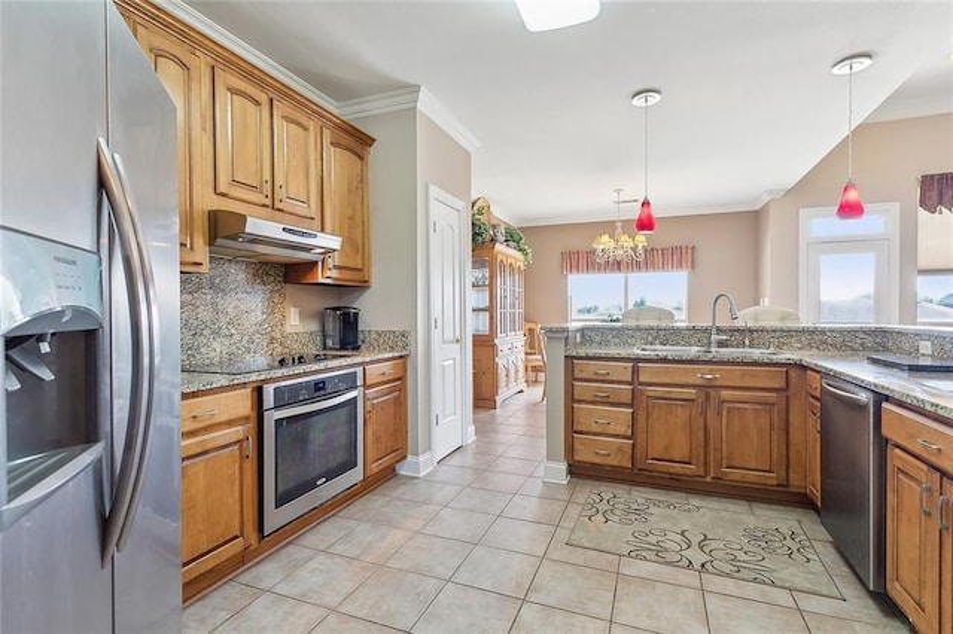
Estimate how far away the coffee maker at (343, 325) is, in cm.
337.9
